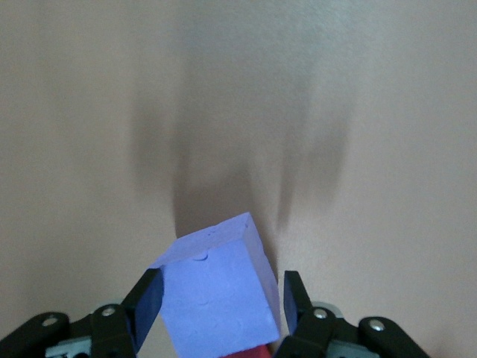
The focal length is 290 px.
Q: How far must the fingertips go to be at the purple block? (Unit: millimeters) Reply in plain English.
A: Distance from the fingertips to the purple block: 14 mm.
